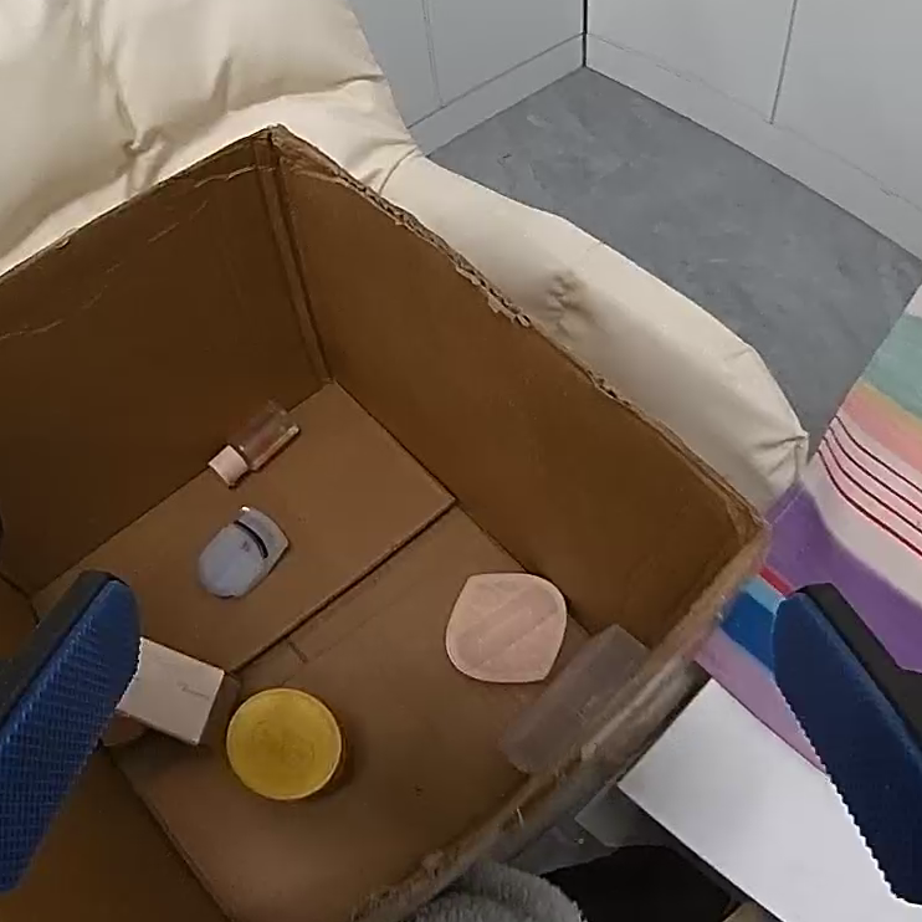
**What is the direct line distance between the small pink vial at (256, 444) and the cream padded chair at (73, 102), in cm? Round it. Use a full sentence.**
The distance separating the small pink vial at (256, 444) and the cream padded chair at (73, 102) is roughly 26cm.

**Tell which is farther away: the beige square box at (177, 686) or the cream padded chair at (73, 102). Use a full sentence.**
Between the beige square box at (177, 686) and the cream padded chair at (73, 102), the object deeper in the scene is the cream padded chair.

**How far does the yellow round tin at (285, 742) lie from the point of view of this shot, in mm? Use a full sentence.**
Seen from the camera, the yellow round tin at (285, 742) lies at a depth of 337mm.

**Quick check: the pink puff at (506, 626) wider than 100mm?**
No

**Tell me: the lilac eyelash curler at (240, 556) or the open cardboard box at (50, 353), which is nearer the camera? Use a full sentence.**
Between the lilac eyelash curler at (240, 556) and the open cardboard box at (50, 353), the lens is nearest to the open cardboard box.

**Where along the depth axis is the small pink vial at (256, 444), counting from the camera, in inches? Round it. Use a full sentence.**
Relative to the camera, the small pink vial at (256, 444) sits at a depth of 19in.

